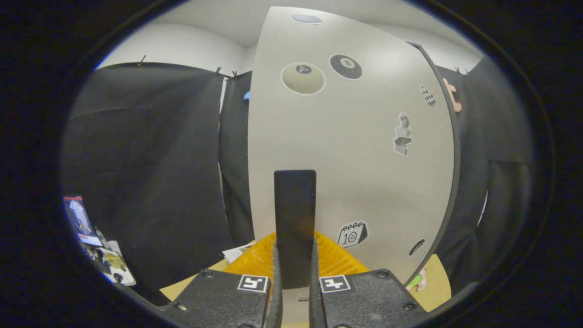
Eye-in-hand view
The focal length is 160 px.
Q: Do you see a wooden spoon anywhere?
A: nope
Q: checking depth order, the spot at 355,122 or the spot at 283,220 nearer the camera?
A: the spot at 283,220
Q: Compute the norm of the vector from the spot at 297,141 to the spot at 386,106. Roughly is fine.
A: roughly 15 cm
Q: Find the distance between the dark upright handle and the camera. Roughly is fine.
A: roughly 12 cm
